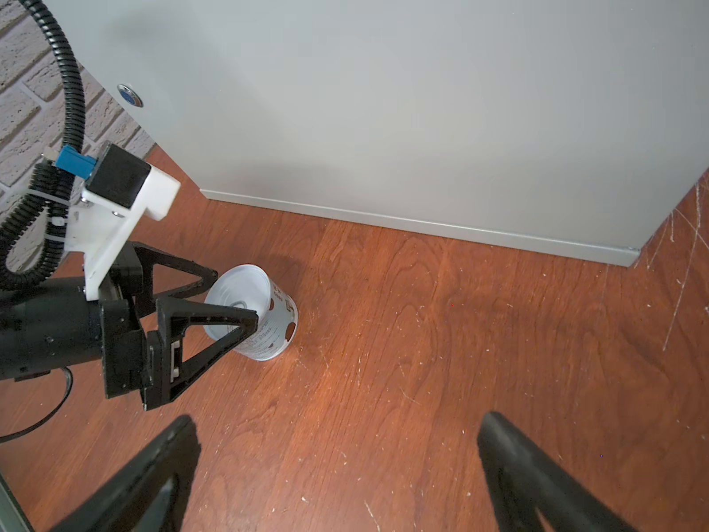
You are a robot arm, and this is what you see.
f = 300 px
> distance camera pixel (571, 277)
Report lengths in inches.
10.4
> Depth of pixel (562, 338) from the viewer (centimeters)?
24.6
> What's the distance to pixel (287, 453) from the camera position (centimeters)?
26.4
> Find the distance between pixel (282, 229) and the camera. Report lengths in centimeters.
39.7
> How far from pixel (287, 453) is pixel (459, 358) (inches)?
6.7
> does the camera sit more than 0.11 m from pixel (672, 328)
yes
